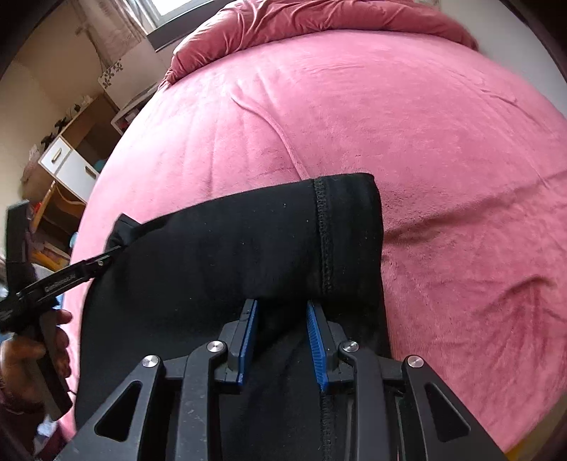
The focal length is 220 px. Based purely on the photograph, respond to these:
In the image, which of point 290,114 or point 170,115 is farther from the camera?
point 170,115

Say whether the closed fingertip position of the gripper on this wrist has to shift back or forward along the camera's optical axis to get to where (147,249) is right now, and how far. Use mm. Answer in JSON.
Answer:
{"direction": "forward", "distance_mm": 27}

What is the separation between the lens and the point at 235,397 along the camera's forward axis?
4.65 inches

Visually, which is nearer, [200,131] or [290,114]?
[290,114]

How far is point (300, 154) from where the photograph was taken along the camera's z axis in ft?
0.68

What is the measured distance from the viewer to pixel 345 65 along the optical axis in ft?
0.99

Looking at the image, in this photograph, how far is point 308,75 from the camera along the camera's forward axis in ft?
0.99

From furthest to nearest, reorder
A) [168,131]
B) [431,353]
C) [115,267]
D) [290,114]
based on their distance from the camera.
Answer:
[168,131] > [290,114] > [115,267] > [431,353]

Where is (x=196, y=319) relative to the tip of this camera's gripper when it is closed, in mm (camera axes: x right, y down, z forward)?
(-61, 14, 12)

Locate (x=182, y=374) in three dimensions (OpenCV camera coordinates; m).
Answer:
(-0.036, 0.047, 0.064)

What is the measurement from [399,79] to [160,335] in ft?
1.55

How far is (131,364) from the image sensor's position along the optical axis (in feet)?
0.49

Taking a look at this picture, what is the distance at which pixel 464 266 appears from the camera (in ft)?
0.40

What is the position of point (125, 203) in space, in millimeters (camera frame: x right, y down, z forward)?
(-245, -70, 278)

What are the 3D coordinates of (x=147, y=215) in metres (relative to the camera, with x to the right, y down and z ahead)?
(-0.169, -0.041, 0.239)

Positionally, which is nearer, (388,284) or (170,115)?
(388,284)

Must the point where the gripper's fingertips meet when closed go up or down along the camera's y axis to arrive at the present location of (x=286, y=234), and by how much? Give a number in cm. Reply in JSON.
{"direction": "up", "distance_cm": 4.3}

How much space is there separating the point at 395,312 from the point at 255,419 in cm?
11.6

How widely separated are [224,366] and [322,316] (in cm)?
5.2

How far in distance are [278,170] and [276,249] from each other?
0.12 meters

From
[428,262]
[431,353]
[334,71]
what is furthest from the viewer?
[334,71]

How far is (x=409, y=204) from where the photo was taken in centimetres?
15.2

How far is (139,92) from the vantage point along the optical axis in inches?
44.75

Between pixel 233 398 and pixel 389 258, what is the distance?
0.479 ft

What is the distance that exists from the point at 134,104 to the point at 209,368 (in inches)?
71.00

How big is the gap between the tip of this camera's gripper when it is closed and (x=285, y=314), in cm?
0.5

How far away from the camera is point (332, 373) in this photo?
68 mm
